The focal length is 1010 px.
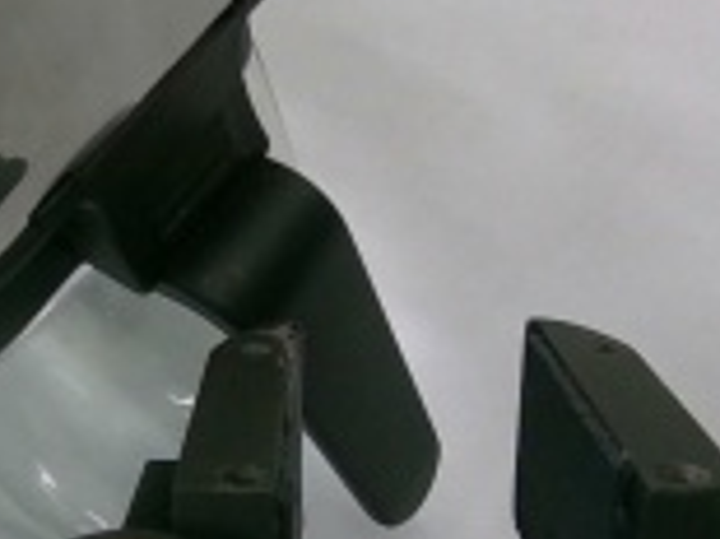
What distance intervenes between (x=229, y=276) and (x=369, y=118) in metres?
0.129

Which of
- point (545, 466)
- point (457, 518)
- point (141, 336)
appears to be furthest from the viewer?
point (141, 336)

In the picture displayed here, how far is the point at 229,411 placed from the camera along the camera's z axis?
0.263 ft

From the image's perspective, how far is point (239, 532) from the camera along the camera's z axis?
0.070 meters

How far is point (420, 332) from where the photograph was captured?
185 millimetres

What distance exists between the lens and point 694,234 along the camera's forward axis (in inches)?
7.34

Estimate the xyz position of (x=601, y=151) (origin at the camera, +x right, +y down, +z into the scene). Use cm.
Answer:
(4.7, -2.3, 20.3)

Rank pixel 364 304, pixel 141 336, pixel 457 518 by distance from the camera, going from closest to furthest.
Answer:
pixel 364 304
pixel 457 518
pixel 141 336

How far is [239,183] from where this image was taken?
10.9 cm

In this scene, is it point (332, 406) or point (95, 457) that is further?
point (95, 457)

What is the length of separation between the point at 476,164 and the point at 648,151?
0.033 m

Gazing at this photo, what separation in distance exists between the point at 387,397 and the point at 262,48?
0.440 ft

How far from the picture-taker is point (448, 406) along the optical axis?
174 mm

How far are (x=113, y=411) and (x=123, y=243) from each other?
94 millimetres

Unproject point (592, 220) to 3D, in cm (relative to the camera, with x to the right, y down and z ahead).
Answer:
(4.4, -0.9, 19.3)

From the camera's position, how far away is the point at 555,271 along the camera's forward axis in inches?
7.38

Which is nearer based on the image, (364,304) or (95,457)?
(364,304)

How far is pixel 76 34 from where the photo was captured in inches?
3.14

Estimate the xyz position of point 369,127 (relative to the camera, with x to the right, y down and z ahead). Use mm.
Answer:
(2, -30, 219)

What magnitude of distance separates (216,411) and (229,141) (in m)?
0.038

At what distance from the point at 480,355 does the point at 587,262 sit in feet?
0.089

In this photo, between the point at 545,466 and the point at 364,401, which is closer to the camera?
the point at 545,466

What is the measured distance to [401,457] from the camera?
0.136m
